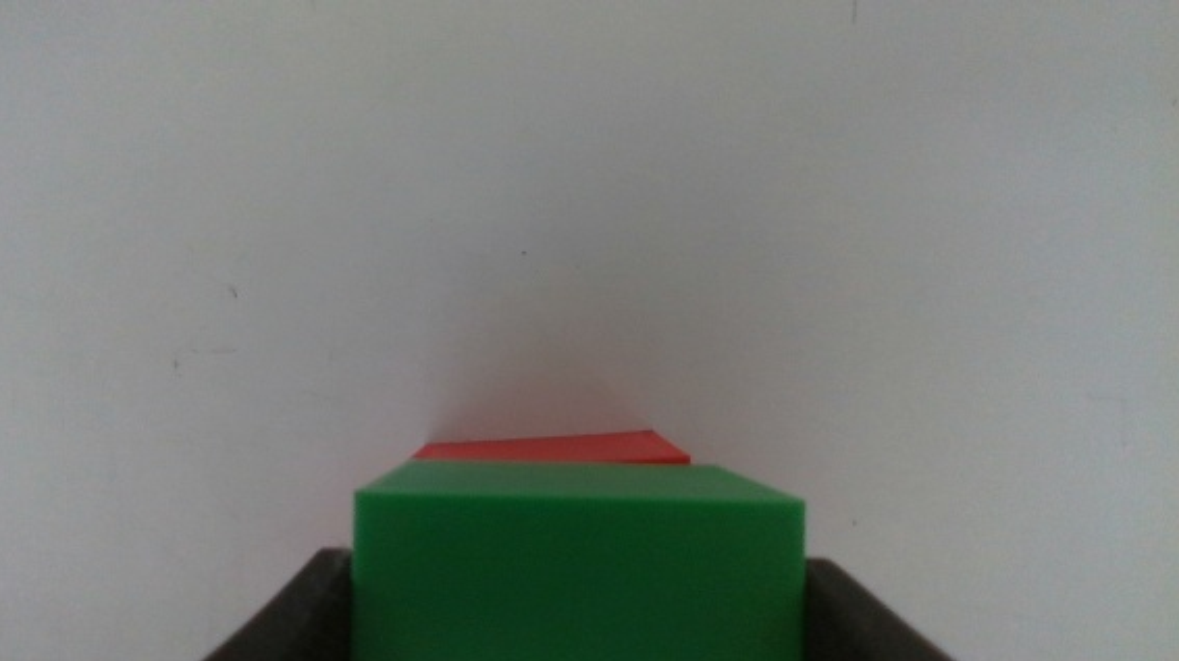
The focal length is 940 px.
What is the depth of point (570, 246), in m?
0.200
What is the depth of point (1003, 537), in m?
0.201
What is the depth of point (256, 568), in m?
0.202
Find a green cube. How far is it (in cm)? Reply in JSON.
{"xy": [579, 591], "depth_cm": 10.9}
